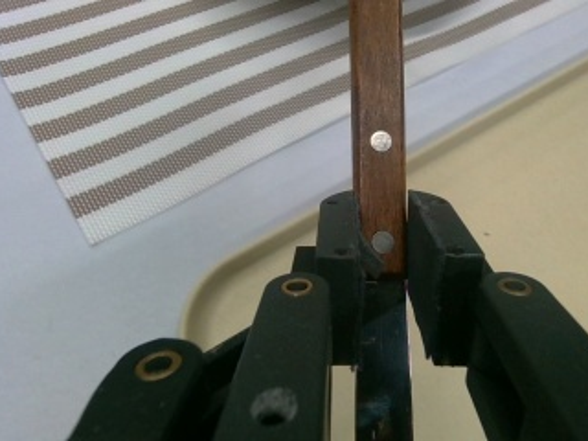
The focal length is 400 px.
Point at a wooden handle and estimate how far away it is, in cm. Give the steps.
Position in the image: (375, 43)
Edges: (354, 139), (403, 137)
Span in pixels = sqrt((403 - 354)^2 + (139 - 137)^2) = 49 px
Real span: about 1.2 cm
Distance from the camera = focal length * real span / span in pixels = 400 * 1.2 / 49 = 9.8 cm
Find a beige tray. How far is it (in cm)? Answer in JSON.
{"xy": [583, 177], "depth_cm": 22.0}
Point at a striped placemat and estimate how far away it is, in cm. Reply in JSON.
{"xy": [168, 87], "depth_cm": 20.9}
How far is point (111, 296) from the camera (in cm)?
16.7
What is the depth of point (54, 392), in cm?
15.2
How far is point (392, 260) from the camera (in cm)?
9.6
